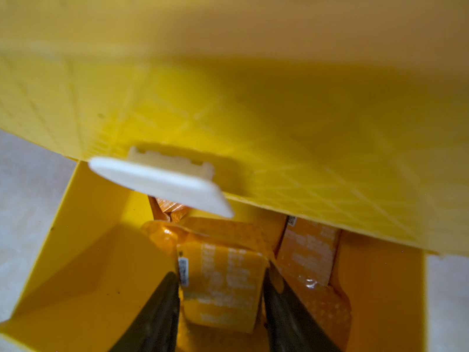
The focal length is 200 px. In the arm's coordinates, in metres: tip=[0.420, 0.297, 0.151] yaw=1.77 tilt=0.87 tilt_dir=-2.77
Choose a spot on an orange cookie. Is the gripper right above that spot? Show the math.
Orange cookie: pixel (221, 286)
Spot straight below the gripper: (222, 281)
Gap right in the picture ≈ 0.003 m
Gap up in the picture ≈ 0.001 m
Picture right, in the arm's axes = (cos(yaw), sin(yaw)) = (cos(1.77), sin(1.77)) = (-0.198, 0.980)
Picture up, in the arm's axes = (-sin(yaw), cos(yaw)) = (-0.980, -0.198)
Move = gap right × picture right + gap up × picture up = 0.003 × (-0.198, 0.980) + 0.001 × (-0.980, -0.198) = (-0.002, 0.003) m
Goal = tip + move = (0.420, 0.297) + (-0.002, 0.003) = (0.418, 0.300) m
Distance to move = √((-0.002)² + 0.003²) = 0.004 m
Lined up (within 0.02 m)? 0.004 < 0.02, so yes
